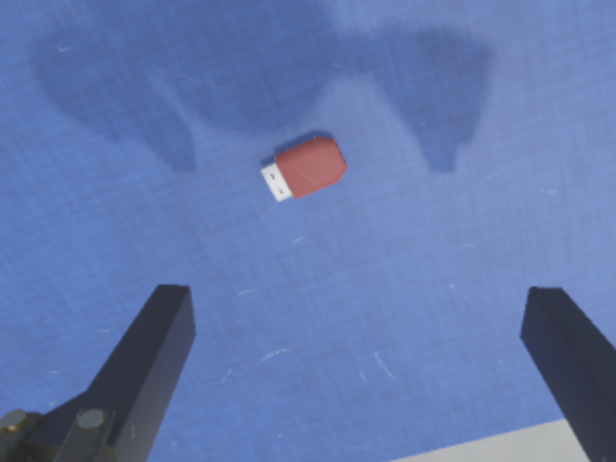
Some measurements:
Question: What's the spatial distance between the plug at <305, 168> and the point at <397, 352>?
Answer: roughly 118 mm

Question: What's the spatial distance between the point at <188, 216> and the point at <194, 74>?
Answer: roughly 66 mm

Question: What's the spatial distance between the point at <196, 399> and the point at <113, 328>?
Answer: roughly 62 mm

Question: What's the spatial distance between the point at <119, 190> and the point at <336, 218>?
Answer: roughly 100 mm

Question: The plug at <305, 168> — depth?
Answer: roughly 205 mm

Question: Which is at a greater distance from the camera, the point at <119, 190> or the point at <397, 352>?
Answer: the point at <397, 352>

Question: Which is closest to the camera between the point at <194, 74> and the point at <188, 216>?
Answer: the point at <194, 74>

